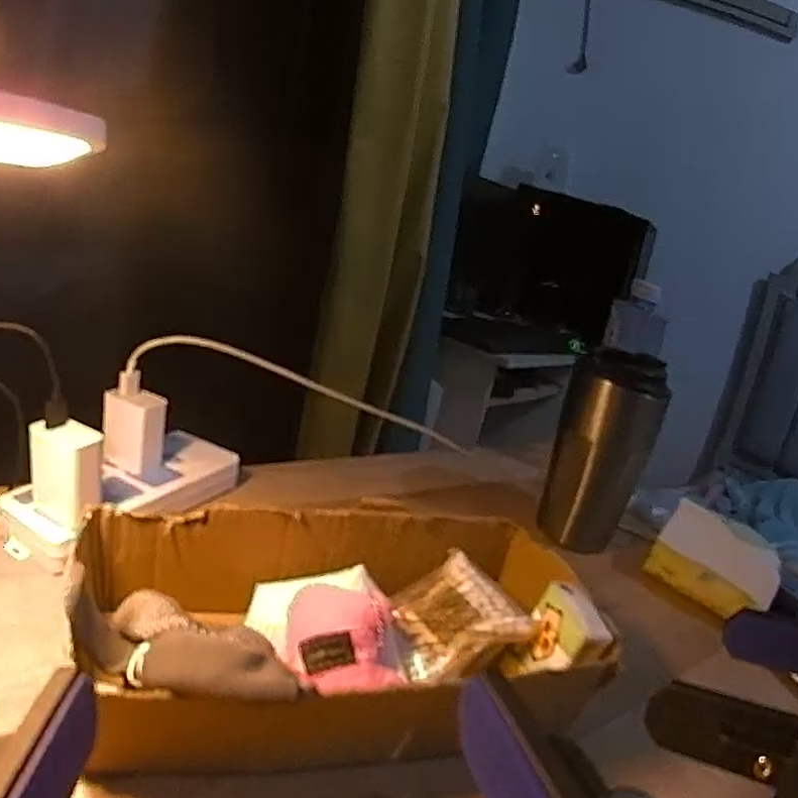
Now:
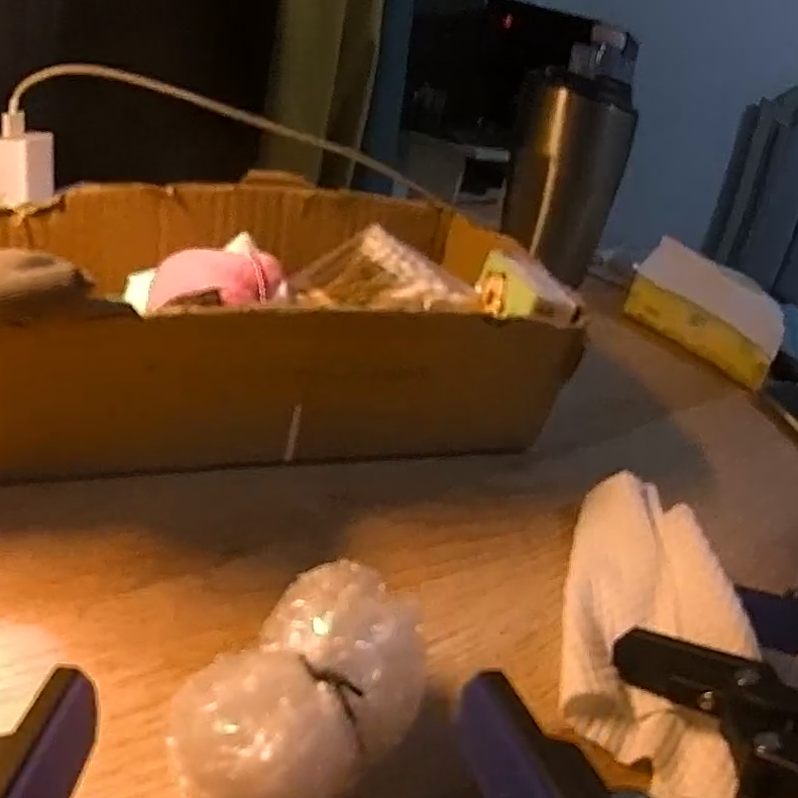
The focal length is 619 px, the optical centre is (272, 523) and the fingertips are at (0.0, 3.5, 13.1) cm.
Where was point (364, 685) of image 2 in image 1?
out of view
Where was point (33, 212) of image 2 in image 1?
[180, 521]
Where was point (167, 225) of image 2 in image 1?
[292, 543]
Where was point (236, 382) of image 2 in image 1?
[372, 724]
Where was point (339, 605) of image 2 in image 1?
out of view
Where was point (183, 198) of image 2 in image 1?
[307, 521]
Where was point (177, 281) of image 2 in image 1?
[313, 618]
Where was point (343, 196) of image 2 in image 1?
[433, 517]
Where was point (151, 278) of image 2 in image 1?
[286, 603]
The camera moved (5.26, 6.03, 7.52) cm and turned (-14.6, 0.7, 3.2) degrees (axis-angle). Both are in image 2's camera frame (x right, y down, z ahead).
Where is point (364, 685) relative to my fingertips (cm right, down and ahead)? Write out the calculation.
Same point in image 1: out of view, so can't triangulate
Depth: about 12.0 cm
Right of the camera = (x - centre x) * depth / focal length = (364 - 272) * 12.0 / 619 = 1.8 cm
Down from the camera = (y - centre y) * depth / focal length = (685 - 523) * 12.0 / 619 = 3.1 cm
Offset = (right, down, depth) - fingertips = (1.8, 3.1, 12.0) - (0.0, 3.5, 13.1) = (1.8, -0.4, -1.1) cm
Between the fingers? yes
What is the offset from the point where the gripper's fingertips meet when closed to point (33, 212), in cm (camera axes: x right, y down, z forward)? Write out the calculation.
Same point in image 1: (180, 521)
Lens distortion: too large to triangulate
Depth: about 23.7 cm
Right of the camera: about -10.7 cm
Down from the camera: about -13.9 cm
Offset = (right, down, depth) - fingertips = (-10.7, -13.9, 23.7) - (0.0, 3.5, 13.1) = (-10.7, -17.4, 10.6) cm
Between the fingers? no
